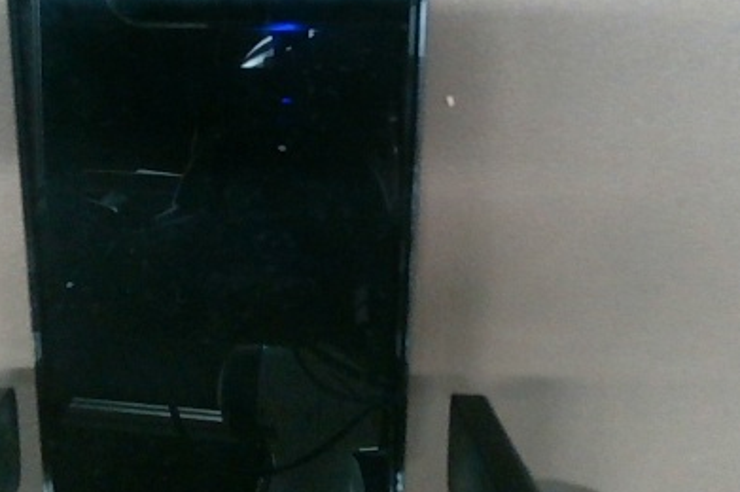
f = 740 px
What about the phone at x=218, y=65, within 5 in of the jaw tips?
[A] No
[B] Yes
[B]
